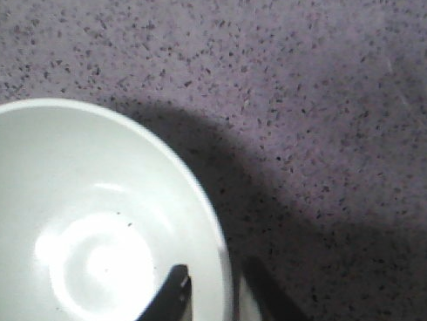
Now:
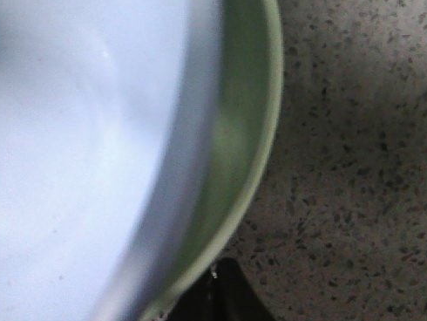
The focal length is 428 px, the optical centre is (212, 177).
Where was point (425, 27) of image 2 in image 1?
[344, 209]
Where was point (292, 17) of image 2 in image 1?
[245, 192]
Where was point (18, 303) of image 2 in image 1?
out of view
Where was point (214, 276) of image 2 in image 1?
on the gripper
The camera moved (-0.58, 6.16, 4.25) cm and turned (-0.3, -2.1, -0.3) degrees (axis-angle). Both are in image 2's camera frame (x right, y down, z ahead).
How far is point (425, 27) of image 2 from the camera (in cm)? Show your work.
Match in image 1: (344, 209)
Lens distortion: small
Corrected for the turn = (344, 209) rotated by (0.3, 2.1, 0.3) degrees = (361, 208)
Disparity in y = 208 − 27 = 181 px
Pixels from centre = 208 − 177 = 31 px
Depth = (focal length × move down − pixels from centre × move ahead) / disparity = (428 × 6.16 − 31 × 4.25) / 181 = (2636.48 − 131.75) / 181 = 2504.73 / 181 = 13.8 cm
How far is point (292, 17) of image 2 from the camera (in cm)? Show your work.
Match in image 1: (245, 192)
Lens distortion: small
Corrected for the turn = (245, 192) rotated by (0.3, 2.1, 0.3) degrees = (261, 190)
Disparity in y = 190 − 17 = 173 px
Pixels from centre = 190 − 177 = 13 px
Depth = (focal length × move down − pixels from centre × move ahead) / disparity = (428 × 6.16 − 13 × 4.25) / 173 = (2636.48 − 55.25) / 173 = 2581.23 / 173 = 14.9 cm
